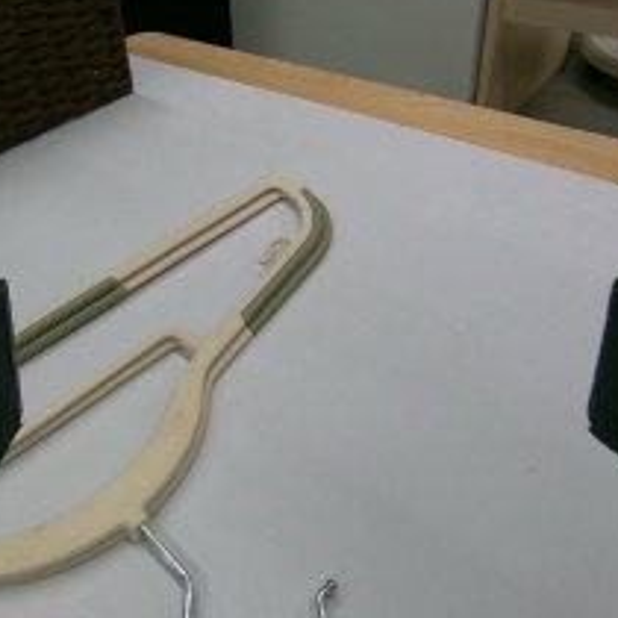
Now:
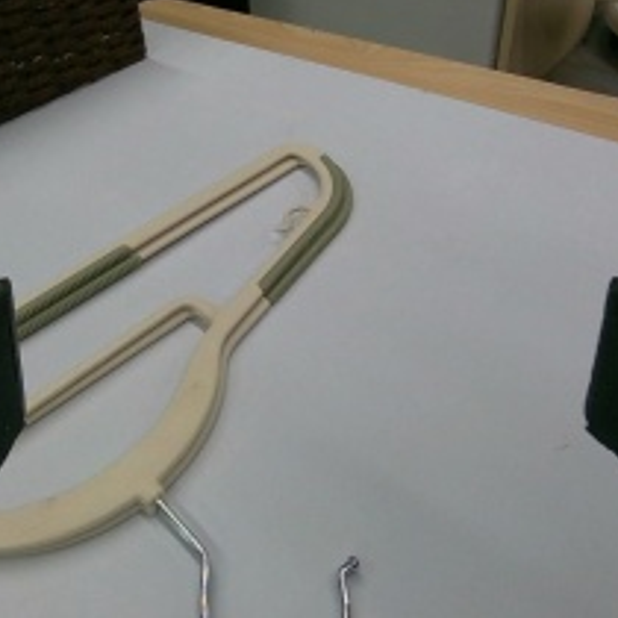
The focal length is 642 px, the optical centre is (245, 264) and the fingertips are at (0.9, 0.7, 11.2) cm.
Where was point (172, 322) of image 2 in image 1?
[157, 352]
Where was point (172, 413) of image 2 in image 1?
[156, 441]
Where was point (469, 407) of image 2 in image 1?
[447, 431]
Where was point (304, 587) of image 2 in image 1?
[284, 609]
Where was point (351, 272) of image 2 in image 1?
[331, 302]
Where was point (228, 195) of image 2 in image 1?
[212, 228]
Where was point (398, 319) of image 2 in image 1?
[376, 347]
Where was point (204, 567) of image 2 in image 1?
[187, 592]
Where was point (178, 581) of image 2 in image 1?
[161, 606]
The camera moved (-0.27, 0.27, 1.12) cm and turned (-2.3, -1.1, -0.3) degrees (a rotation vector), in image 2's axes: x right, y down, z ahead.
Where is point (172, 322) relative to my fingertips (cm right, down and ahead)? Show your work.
Match in image 1: (157, 352)
Lens distortion: small
Corrected for the turn = (157, 352) rotated by (2.3, 1.1, 0.3) degrees = (170, 325)
Disparity in y = 325 - 322 = 3 px, too small to triangulate
Depth: about 30.3 cm
Right of the camera = (x - centre x) * depth / focal length = (172 - 245) * 30.3 / 642 = -3.4 cm
Down from the camera = (y - centre y) * depth / focal length = (322 - 264) * 30.3 / 642 = 2.7 cm
Offset = (right, down, depth) - fingertips = (-3.4, 2.7, 30.3) - (0.9, 0.7, 11.2) = (-4.3, 2.0, 19.1) cm
Between the fingers? no
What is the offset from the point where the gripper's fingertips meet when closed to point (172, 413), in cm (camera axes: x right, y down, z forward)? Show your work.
Match in image 1: (156, 441)
Lens distortion: small
Corrected for the turn = (156, 441) rotated by (2.3, 1.1, 0.3) degrees = (169, 413)
Disparity in x = 169 - 172 = -3 px, too small to triangulate
Depth: about 25.8 cm
Right of the camera = (x - centre x) * depth / focal length = (172 - 245) * 25.8 / 642 = -2.9 cm
Down from the camera = (y - centre y) * depth / focal length = (413 - 264) * 25.8 / 642 = 6.0 cm
Offset = (right, down, depth) - fingertips = (-2.9, 6.0, 25.8) - (0.9, 0.7, 11.2) = (-3.8, 5.3, 14.6) cm
Between the fingers? no
